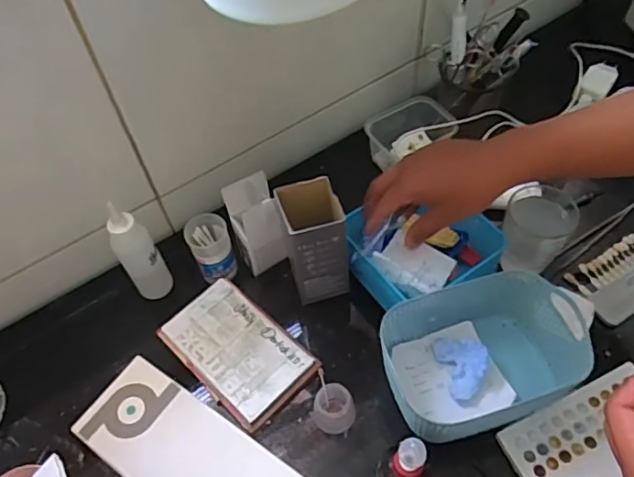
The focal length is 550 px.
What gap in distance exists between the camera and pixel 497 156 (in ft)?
1.634

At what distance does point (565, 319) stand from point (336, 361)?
22.3cm

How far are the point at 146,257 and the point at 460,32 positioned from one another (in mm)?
482

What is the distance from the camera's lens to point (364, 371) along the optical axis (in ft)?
1.838

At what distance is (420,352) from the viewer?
561 mm

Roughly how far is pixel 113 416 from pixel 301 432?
179 mm

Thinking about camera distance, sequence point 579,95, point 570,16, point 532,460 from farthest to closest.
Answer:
point 570,16 → point 579,95 → point 532,460

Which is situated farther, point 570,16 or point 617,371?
point 570,16

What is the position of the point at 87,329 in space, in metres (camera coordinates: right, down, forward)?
(-0.293, 0.117, 0.708)

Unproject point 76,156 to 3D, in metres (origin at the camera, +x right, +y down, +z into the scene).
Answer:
(-0.331, -0.113, 0.762)

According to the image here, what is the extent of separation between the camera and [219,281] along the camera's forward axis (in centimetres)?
62.2

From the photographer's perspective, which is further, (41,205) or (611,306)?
(41,205)

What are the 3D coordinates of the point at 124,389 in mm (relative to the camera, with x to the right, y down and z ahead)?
(-187, 146, 538)

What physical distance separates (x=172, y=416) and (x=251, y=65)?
0.465 meters

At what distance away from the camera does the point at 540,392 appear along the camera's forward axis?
53.6cm

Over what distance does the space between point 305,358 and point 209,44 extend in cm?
42.8

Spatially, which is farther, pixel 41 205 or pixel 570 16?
pixel 570 16

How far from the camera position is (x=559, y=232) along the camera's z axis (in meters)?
0.544

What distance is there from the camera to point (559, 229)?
0.545m

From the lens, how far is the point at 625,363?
0.540m

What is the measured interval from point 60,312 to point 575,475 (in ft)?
1.931

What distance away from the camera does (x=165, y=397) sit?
533 millimetres

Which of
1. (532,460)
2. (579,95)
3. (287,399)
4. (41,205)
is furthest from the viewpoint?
(579,95)
